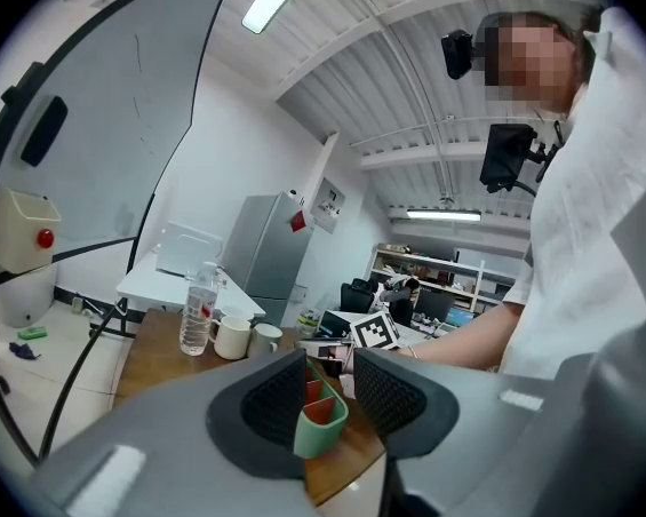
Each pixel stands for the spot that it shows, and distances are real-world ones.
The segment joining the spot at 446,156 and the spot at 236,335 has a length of 2.6 meters.
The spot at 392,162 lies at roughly 2.3 meters from the camera.
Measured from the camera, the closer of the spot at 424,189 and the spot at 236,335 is the spot at 236,335.
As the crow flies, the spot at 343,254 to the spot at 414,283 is 1.4 meters.
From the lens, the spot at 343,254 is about 2.8 meters away.
